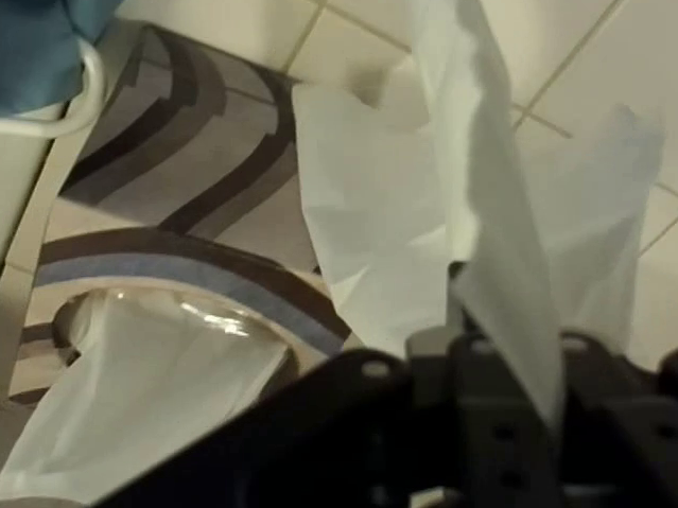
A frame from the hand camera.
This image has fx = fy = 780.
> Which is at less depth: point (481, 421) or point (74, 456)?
point (481, 421)
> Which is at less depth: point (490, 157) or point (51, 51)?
point (490, 157)
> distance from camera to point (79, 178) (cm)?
25.7
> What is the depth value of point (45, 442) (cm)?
23.2
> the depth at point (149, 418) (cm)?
24.9
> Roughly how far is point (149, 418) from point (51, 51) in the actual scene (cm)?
15.0
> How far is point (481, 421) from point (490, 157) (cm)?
6.9
